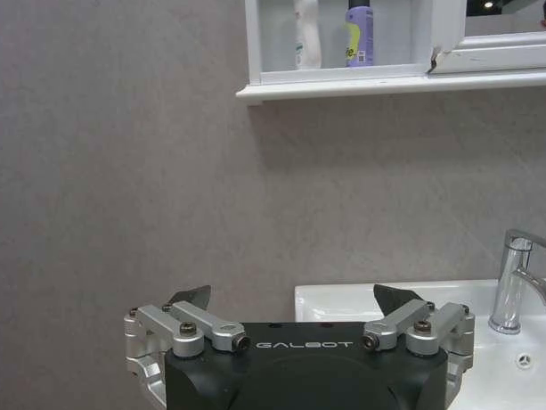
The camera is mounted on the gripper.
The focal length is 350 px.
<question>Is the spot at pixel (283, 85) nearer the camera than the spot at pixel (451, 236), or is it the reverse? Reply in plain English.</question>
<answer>The nearer one is the spot at pixel (283, 85).</answer>
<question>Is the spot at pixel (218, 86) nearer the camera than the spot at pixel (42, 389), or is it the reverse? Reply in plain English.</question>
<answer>The nearer one is the spot at pixel (218, 86).</answer>
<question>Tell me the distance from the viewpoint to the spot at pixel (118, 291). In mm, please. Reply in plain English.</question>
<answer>It's about 761 mm away.</answer>
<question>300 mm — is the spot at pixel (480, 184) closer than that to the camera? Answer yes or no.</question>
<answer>no</answer>
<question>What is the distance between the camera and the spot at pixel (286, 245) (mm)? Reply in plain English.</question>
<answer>I'd say 717 mm.</answer>
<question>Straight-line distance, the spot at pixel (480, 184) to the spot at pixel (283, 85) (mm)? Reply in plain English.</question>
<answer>Around 427 mm.</answer>
